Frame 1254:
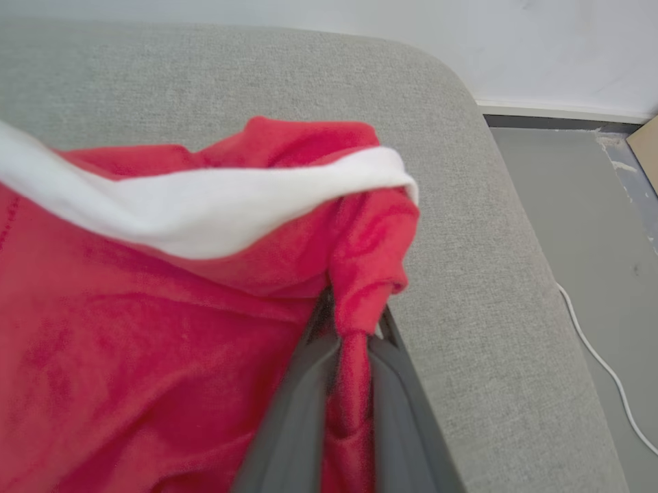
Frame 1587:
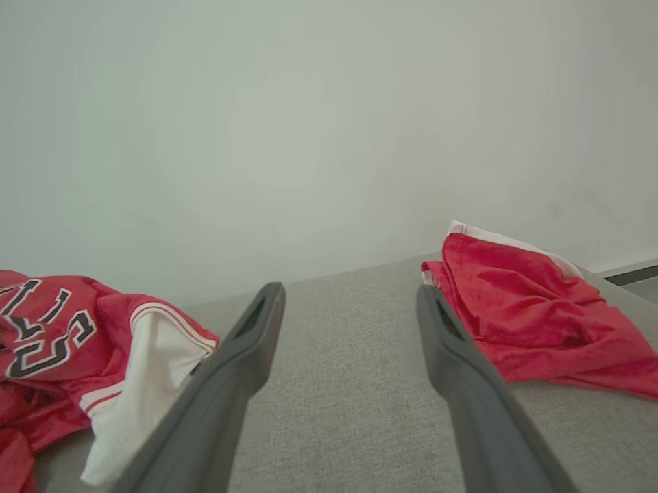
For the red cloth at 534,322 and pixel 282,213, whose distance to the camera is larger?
Pixel 282,213
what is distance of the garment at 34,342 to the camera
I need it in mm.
247 millimetres
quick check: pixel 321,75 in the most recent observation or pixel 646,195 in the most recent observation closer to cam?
Pixel 321,75 in the most recent observation
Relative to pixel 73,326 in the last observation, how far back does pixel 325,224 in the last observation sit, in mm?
455 millimetres
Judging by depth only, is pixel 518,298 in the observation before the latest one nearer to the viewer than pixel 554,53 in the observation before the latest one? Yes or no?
Yes
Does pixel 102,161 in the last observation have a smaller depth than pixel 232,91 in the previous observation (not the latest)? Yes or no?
No
